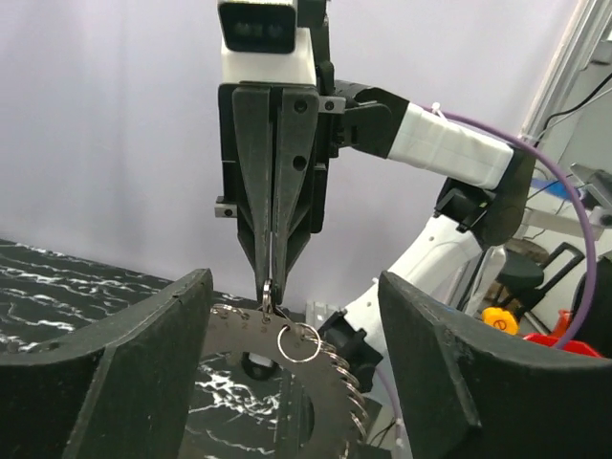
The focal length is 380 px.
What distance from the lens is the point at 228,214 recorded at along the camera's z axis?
0.273 m

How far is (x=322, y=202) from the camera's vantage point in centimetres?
26.3

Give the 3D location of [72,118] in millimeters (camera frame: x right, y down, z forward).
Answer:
(-422, -213, 690)

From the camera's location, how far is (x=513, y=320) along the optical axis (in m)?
0.730

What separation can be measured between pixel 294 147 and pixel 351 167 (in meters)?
0.510

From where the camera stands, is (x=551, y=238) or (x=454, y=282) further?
(x=551, y=238)

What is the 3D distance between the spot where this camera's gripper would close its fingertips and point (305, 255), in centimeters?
63.6

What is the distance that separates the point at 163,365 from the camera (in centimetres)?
9.8

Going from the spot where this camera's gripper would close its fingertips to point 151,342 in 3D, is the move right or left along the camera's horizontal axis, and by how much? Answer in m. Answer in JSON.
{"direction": "left", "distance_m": 0.034}

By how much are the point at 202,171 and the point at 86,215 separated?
0.880ft

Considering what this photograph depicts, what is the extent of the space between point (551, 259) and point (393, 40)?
1.574m

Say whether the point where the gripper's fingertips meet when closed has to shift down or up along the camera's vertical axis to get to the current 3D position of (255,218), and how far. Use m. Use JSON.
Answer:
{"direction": "up", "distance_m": 0.026}

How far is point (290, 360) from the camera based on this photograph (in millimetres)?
193

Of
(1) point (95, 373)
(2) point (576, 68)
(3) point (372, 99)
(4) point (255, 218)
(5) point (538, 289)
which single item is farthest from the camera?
(5) point (538, 289)

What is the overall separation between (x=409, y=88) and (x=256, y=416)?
1.943 feet

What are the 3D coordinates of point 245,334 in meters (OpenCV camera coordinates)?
(-0.028, 0.053, 0.194)

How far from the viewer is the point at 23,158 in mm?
727

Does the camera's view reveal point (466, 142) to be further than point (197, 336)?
Yes

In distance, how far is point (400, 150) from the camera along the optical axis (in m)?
0.372

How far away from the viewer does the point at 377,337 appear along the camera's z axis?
0.478 metres

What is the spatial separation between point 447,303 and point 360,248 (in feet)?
0.728

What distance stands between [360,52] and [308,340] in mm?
597

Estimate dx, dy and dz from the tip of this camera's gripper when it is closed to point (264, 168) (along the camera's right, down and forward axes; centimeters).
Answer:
(-1.8, -5.5, 6.8)

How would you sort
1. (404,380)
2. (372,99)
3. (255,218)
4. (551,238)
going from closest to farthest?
(404,380) → (255,218) → (372,99) → (551,238)

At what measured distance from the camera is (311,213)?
0.847 ft

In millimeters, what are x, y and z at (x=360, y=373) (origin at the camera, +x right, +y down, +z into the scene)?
(79, 178, 473)

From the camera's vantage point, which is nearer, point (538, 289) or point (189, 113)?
point (189, 113)
